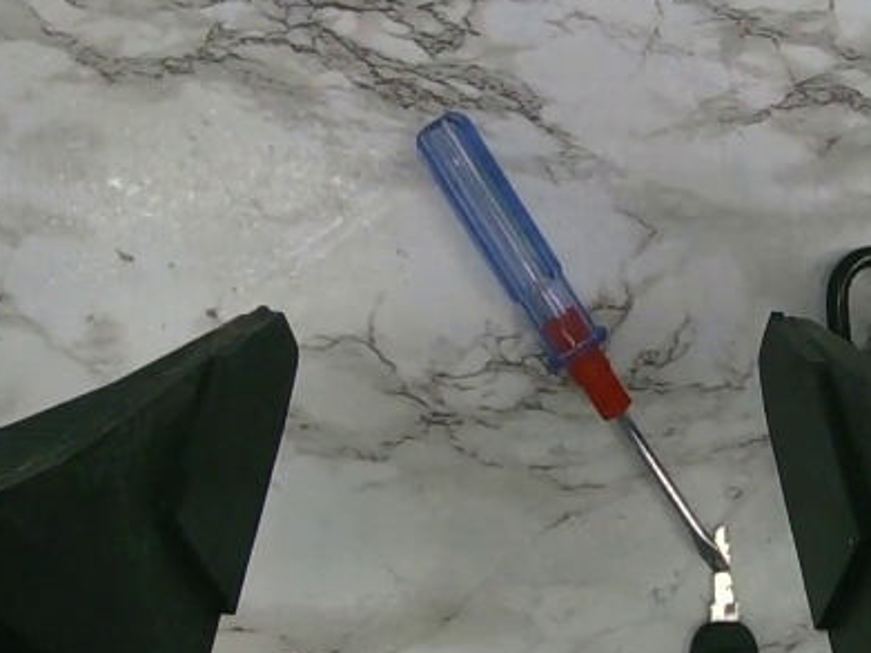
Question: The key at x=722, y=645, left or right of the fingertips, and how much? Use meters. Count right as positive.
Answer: 0.066

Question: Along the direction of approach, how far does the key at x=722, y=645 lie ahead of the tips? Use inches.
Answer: 0.3

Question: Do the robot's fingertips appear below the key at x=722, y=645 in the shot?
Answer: no

